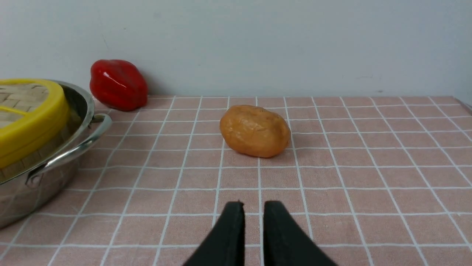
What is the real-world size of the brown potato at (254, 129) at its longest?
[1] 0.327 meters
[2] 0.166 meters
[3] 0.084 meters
3
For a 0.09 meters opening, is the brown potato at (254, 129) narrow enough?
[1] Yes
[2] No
1
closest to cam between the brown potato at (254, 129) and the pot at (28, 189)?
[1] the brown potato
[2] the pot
2
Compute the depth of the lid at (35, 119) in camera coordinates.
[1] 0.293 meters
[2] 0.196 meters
1
